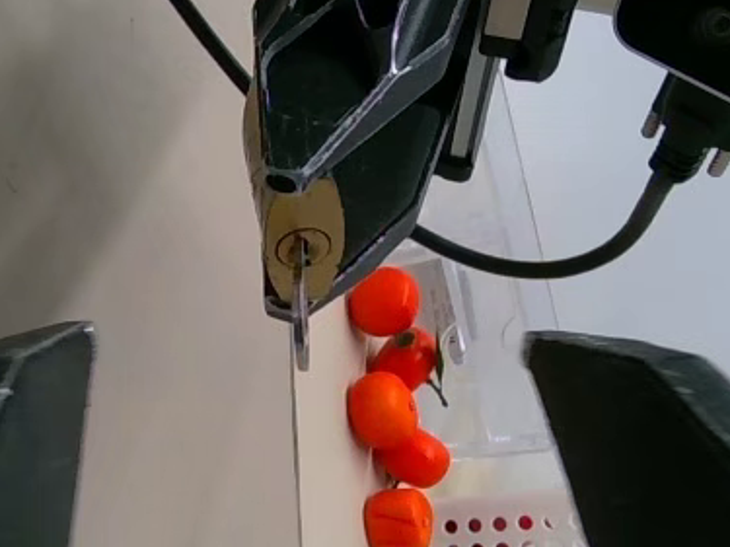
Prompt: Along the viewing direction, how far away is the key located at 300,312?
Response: 11.3 cm

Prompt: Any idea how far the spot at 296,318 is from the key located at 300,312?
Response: 0.2 cm

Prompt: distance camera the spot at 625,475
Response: 8.4 cm

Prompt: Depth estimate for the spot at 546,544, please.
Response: 49.4 cm

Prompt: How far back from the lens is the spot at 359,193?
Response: 11.7 cm

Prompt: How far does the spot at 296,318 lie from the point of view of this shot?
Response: 11.5 cm

